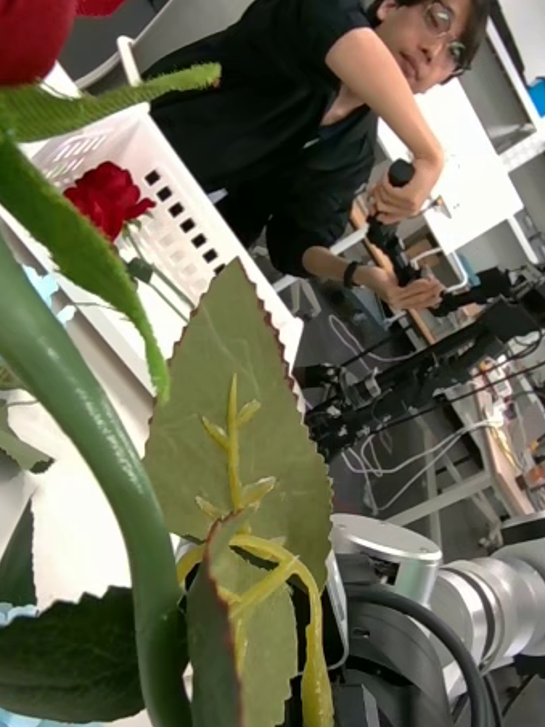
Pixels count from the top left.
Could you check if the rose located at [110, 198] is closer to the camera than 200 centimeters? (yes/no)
Yes

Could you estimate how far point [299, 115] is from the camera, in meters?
1.208 meters

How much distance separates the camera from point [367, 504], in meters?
3.219 meters

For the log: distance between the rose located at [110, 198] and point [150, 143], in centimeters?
12.9 centimeters

